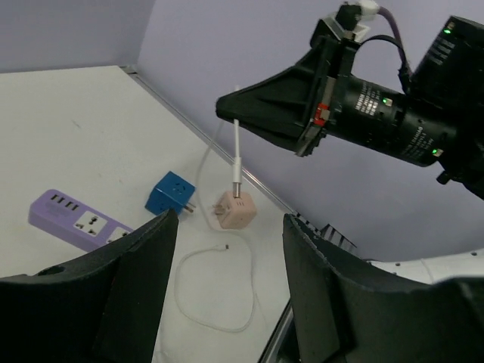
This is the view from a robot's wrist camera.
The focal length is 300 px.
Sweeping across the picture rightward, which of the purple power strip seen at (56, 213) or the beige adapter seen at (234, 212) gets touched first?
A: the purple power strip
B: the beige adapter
A
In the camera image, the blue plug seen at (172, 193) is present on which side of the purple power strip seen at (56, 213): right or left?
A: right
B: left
A
